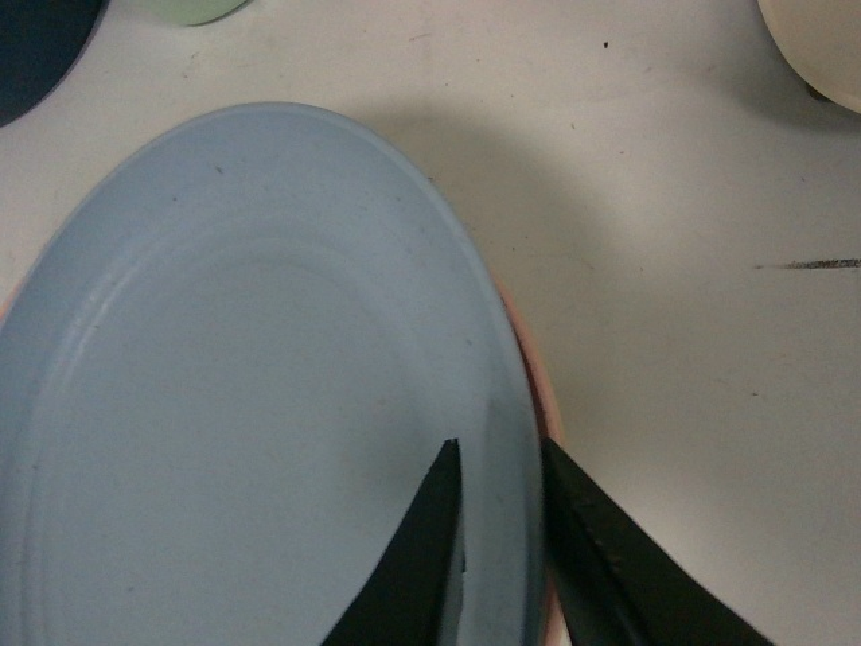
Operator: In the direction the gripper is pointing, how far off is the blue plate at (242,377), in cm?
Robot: It's 5.6 cm.
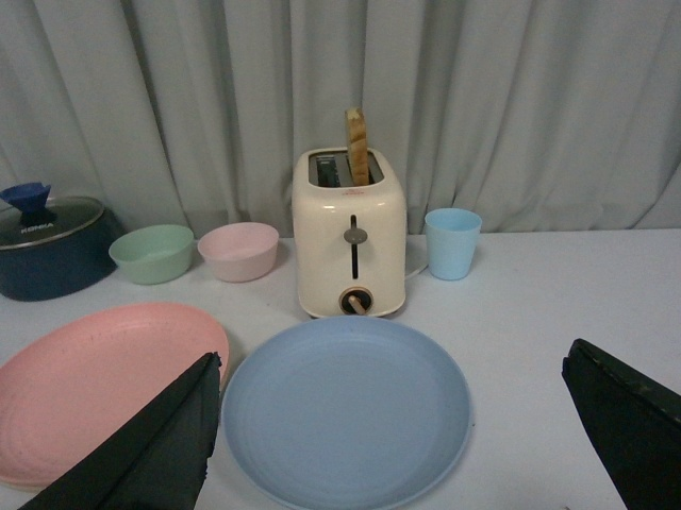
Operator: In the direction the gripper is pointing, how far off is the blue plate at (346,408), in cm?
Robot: It's 20.2 cm.
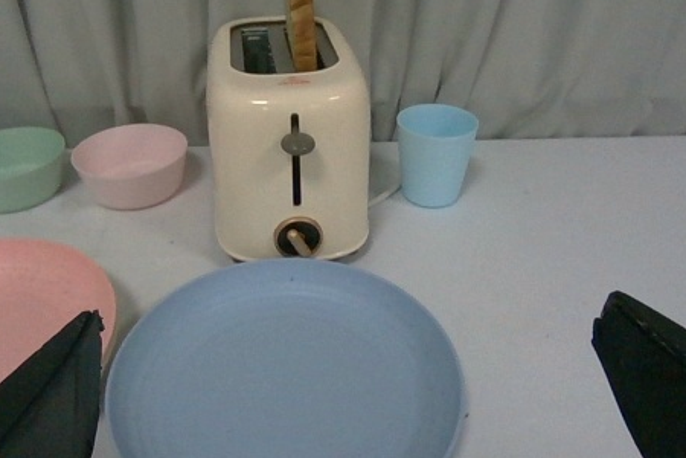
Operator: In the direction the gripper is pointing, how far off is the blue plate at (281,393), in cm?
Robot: It's 20.1 cm.
